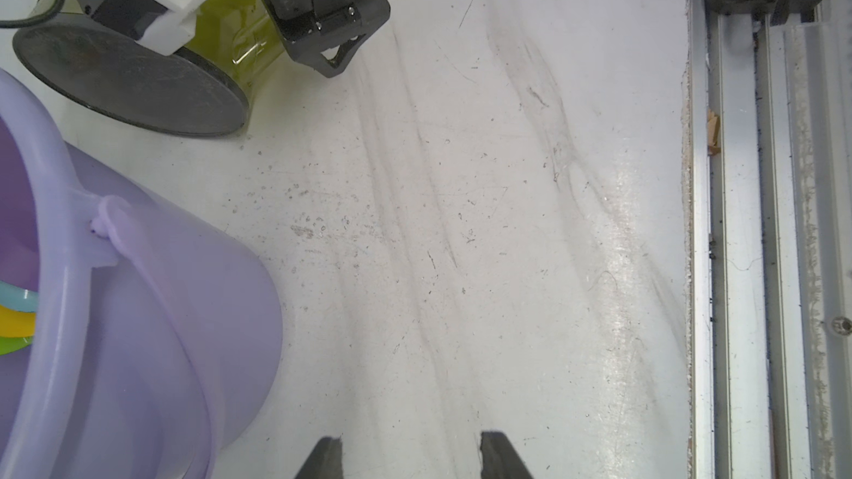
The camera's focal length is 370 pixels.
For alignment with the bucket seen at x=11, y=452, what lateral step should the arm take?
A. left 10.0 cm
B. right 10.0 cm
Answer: A.
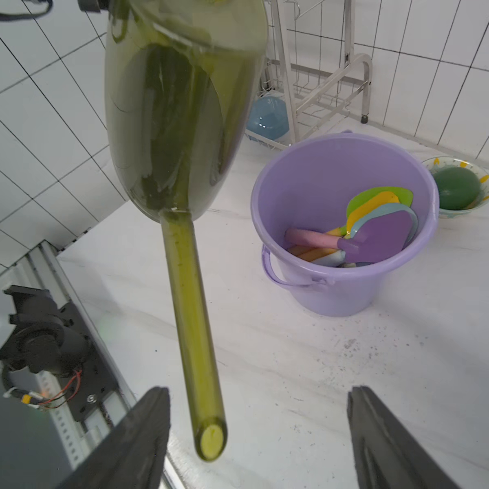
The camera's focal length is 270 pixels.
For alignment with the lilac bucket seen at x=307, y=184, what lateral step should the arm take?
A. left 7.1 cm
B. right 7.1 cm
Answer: B.
